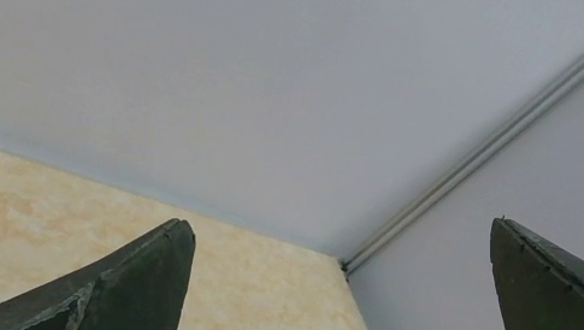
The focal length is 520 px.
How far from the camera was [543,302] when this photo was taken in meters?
0.105

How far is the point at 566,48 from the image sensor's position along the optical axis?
0.891m

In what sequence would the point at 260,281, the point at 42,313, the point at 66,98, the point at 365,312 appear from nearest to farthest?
1. the point at 42,313
2. the point at 66,98
3. the point at 260,281
4. the point at 365,312

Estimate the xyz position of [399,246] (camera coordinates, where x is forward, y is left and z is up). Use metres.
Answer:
(1.095, -0.230, -0.173)

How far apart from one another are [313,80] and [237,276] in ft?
1.078

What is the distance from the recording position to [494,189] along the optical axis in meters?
0.980

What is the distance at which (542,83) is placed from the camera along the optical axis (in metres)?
0.940

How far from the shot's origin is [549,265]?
10.4cm

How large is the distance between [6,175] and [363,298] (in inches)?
28.09

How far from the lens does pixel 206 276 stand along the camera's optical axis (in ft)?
2.560

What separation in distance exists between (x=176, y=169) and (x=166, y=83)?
157 mm

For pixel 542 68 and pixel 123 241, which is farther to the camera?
pixel 542 68

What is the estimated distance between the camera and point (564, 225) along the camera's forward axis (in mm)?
861

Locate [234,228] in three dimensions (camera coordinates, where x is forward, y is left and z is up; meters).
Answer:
(0.919, 0.098, -0.110)

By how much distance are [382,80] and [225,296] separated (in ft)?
1.338

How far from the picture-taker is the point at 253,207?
929 mm

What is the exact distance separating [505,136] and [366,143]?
0.296 meters

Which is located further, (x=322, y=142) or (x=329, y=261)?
(x=329, y=261)

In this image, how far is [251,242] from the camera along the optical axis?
0.923 metres

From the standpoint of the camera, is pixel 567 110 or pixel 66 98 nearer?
pixel 66 98

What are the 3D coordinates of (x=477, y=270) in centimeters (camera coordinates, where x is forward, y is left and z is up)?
(95.0, -34.9, -19.8)

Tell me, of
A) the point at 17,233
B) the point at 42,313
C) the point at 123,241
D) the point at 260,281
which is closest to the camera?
the point at 42,313

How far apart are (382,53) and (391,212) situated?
1.357 feet
